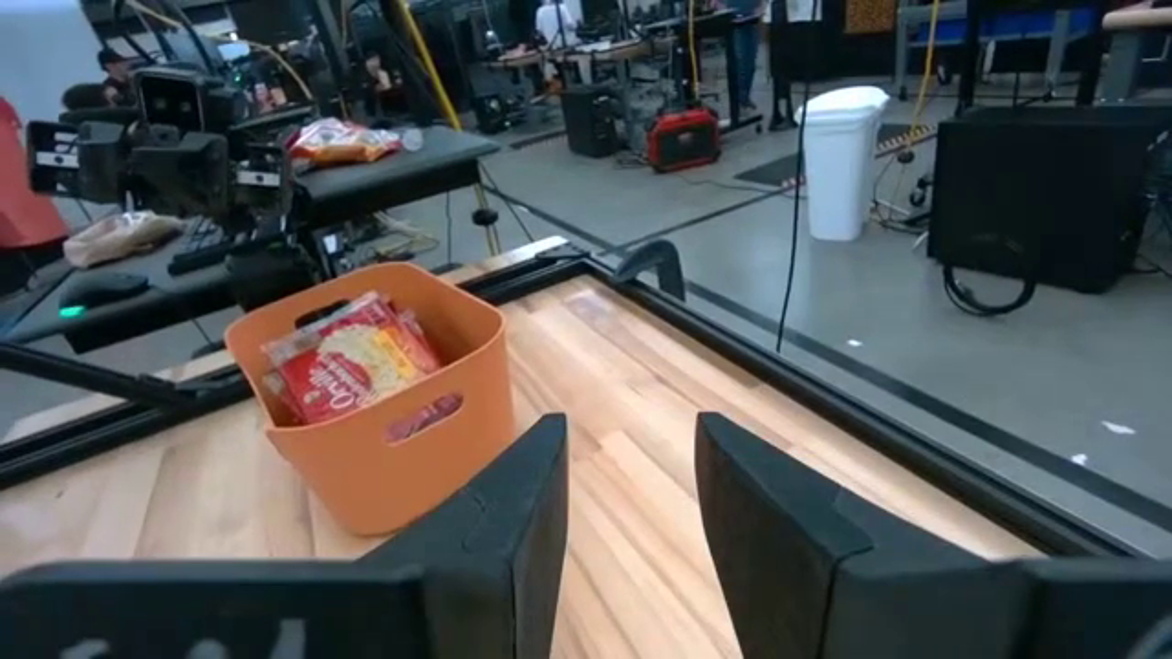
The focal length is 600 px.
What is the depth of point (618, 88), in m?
4.87
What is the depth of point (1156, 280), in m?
2.00
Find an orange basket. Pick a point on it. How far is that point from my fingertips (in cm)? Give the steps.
Where the fingertips would meet: pixel (639, 434), depth ≈ 10.9 cm
Orange basket: pixel (379, 482), depth ≈ 41.5 cm
Forward = object depth − fingertip depth = 41.5 − 10.9 = 30.6 cm
Right of the fingertips ≈ -15.2 cm
Down from the fingertips ≈ 8.6 cm
Total distance = √(forward² + right² + down²) = √(30.6² + (-15.2)² + 8.6²) = 35.2 cm
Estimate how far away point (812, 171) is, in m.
2.67
